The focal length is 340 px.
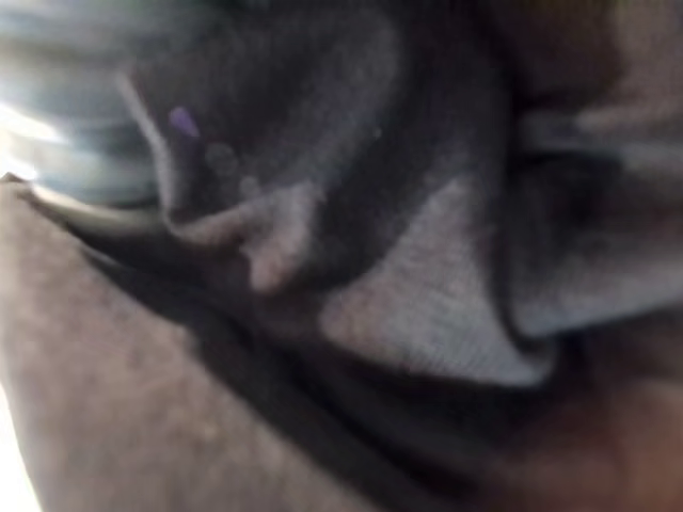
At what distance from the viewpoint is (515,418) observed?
0.064 m

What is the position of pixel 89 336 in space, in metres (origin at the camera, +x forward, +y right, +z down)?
(0.060, -0.042, 0.012)

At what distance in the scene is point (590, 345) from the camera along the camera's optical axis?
0.228 feet

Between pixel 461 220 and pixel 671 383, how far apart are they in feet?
0.167

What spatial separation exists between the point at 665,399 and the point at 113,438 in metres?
0.095

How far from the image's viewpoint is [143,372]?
5.7 cm

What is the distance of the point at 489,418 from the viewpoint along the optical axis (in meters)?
0.064

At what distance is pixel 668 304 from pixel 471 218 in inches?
1.51

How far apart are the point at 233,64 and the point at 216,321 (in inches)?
1.83

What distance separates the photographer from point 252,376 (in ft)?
0.203

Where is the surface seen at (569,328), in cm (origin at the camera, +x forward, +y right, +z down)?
(6.4, 4.6, 1.1)

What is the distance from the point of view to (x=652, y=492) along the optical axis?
5.5 cm

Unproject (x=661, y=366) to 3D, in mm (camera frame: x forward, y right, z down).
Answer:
(63, 63, 18)

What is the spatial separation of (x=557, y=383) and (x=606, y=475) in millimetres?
17

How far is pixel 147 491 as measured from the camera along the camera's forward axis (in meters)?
0.047

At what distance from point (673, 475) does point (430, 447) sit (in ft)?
0.132

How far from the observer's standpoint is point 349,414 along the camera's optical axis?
62mm

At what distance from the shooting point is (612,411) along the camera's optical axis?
6.4 centimetres
